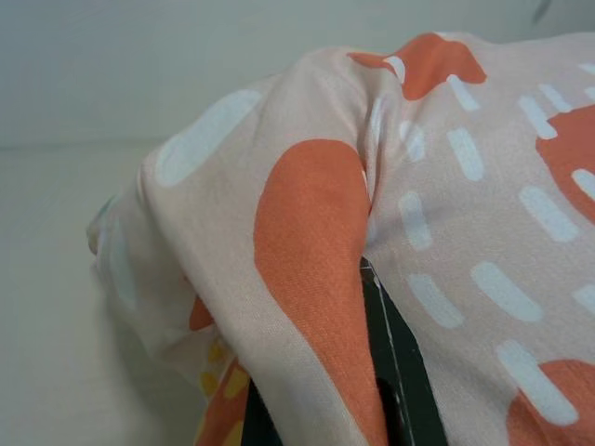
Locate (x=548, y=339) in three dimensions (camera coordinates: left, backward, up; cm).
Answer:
(-5.4, -8.4, -2.5)

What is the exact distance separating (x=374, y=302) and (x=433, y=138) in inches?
2.18

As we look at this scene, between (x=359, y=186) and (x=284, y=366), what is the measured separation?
0.172ft

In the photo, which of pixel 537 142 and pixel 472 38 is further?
pixel 472 38

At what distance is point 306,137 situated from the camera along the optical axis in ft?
0.337

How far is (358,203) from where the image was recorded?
3.79 inches

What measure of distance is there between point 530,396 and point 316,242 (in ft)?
0.177

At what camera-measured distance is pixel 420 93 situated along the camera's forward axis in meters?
0.124

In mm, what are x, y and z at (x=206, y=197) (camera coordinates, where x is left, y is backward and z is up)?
(24, -97, 7)

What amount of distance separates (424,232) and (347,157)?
0.029 meters

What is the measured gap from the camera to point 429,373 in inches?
3.41

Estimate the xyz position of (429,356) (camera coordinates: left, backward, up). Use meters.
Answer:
(-0.030, -0.089, -0.030)

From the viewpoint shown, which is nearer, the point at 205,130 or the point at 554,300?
the point at 554,300

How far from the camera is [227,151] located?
10.8cm

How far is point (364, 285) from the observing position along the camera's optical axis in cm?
9.0

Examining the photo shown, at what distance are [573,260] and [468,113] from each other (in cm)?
5.2

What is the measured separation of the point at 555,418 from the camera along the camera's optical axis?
7.6 cm

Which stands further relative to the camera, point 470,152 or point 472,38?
point 472,38

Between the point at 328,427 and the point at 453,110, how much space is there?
9.8 cm

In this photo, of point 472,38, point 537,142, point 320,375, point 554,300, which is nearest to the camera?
point 320,375

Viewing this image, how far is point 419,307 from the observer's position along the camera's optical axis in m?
0.096

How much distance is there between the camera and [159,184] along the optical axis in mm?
105

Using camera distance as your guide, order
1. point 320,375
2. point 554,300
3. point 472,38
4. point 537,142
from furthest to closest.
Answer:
1. point 472,38
2. point 537,142
3. point 554,300
4. point 320,375
